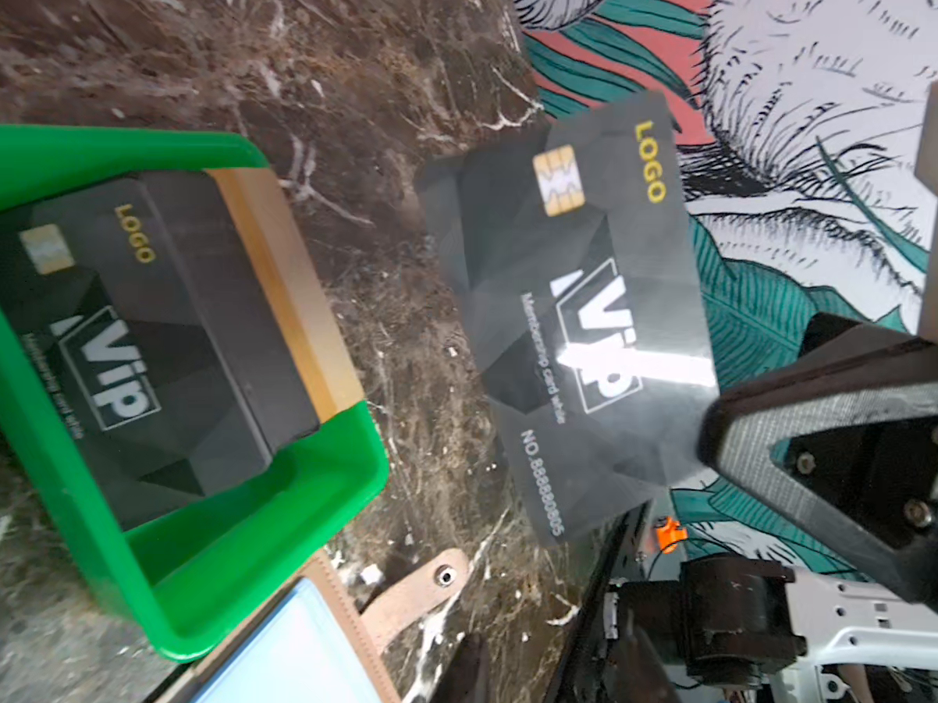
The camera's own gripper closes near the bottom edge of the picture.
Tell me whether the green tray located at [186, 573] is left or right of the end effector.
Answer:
Left
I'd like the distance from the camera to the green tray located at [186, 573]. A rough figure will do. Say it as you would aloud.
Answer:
Seven inches
